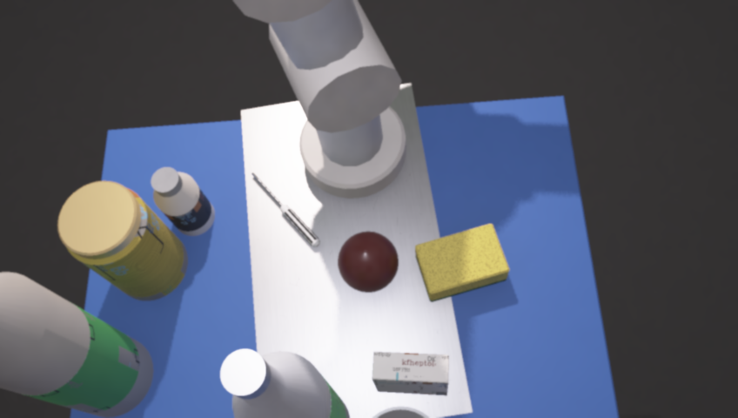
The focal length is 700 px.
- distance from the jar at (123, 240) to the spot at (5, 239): 110 centimetres.
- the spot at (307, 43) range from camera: 59 centimetres.
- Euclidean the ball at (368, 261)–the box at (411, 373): 13 centimetres.
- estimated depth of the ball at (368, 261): 73 centimetres.
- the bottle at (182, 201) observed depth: 76 centimetres.
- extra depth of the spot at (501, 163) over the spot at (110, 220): 16 centimetres.
